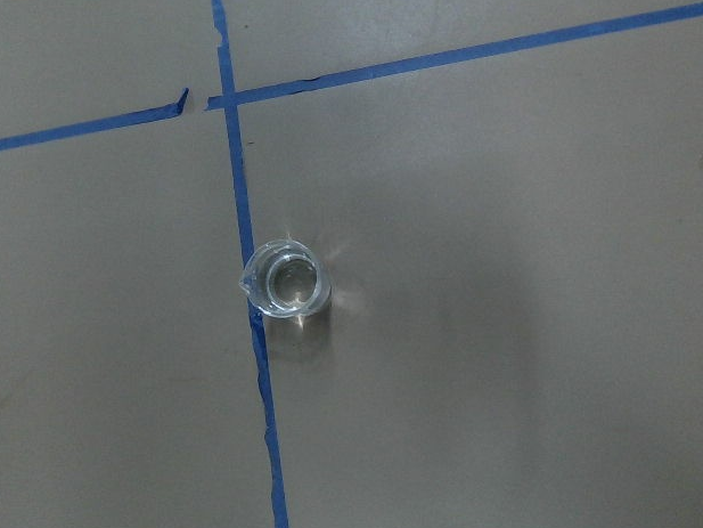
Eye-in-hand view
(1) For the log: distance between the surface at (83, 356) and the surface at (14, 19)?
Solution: 0.288 m
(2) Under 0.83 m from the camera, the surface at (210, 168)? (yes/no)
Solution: yes
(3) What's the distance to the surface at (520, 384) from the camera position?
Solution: 0.367 m
